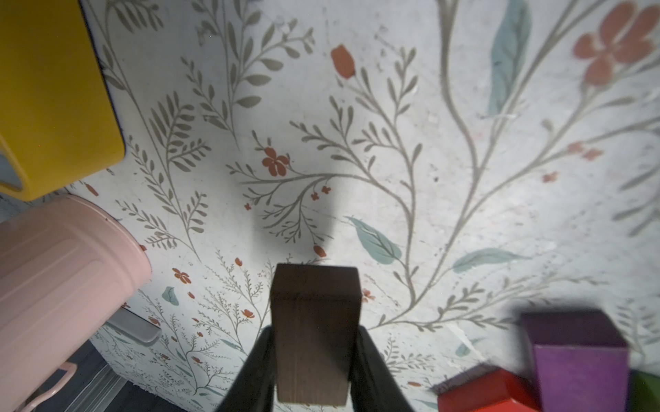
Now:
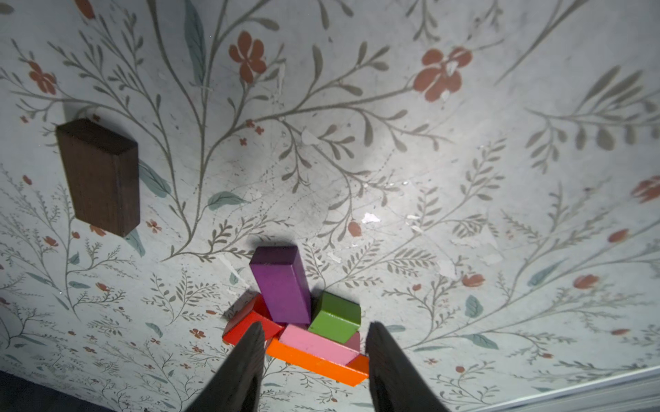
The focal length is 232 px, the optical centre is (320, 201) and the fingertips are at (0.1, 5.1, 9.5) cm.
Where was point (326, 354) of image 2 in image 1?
out of view
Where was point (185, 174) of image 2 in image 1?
[429, 235]
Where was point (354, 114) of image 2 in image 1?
out of view
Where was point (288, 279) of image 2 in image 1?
[610, 366]
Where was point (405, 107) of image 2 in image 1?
out of view
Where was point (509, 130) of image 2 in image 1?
out of view
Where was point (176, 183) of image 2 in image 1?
[411, 246]
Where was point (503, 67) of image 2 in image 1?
out of view
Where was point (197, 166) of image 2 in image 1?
[452, 221]
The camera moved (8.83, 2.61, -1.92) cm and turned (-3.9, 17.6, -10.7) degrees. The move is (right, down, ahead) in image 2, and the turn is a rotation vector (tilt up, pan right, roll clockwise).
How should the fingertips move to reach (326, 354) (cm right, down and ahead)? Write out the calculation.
Same point in image 1: out of view, so can't triangulate
Estimated depth ≈ 19.0 cm
Right of the camera ≈ 0.5 cm
Down from the camera ≈ 11.7 cm
From the fingertips = (right, down, depth) − fingertips = (0.5, 11.7, 19.0) − (0.1, 5.1, 9.5) = (0.4, 6.6, 9.5) cm
Between the fingers? no
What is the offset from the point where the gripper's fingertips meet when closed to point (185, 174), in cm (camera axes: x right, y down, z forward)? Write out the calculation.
Same point in image 1: (429, 235)
Lens distortion: small
Without the rotation = (429, 235) rotated by (3.9, -17.6, 10.7) degrees = (345, 228)
Disparity in x = 345 − 185 = 160 px
Pixels from centre = 345 − 320 = 25 px
Depth = (focal length × move right − pixels from centre × move ahead) ÷ disparity = (232 × 8.83 − 25 × (-1.92)) ÷ 160 = (2048.56 − (-48)) ÷ 160 = 2096.56 ÷ 160 = 13.1 cm
Right of the camera = (x − centre x) × depth ÷ focal length = (185 − 320) × 13.1 ÷ 232 = -7.6 cm
Down from the camera = (y − centre y) × depth ÷ focal length = (174 − 201) × 13.1 ÷ 232 = -1.5 cm
From the fingertips = (right, down, depth) − fingertips = (-7.6, -1.5, 13.1) − (0.1, 5.1, 9.5) = (-7.7, -6.6, 3.6) cm
Between the fingers? no
